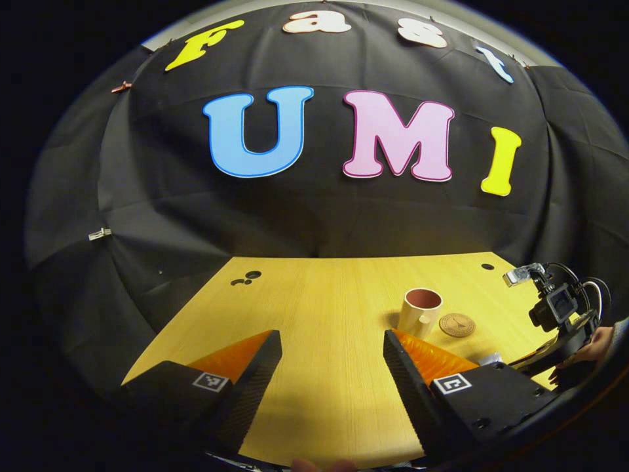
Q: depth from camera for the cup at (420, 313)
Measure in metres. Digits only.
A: 0.318
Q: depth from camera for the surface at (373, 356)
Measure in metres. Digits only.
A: 0.318
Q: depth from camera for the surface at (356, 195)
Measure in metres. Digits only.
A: 0.609
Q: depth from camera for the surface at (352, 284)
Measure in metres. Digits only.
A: 0.566
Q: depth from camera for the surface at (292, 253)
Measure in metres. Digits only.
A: 0.721
